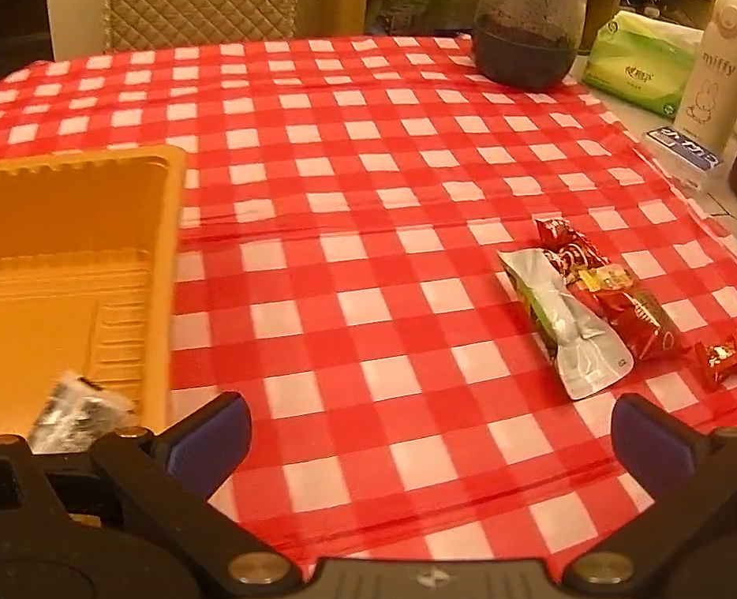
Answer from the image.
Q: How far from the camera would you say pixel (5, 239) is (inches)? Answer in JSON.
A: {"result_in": 14.3}
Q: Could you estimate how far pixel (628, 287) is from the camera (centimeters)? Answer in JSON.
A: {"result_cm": 38.7}
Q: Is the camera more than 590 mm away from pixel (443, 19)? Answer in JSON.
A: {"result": true}
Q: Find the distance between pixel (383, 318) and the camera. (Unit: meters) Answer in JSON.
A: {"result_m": 0.365}
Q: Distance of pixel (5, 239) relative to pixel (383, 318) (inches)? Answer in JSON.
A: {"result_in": 10.8}
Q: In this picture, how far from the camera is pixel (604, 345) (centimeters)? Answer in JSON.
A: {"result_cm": 33.3}
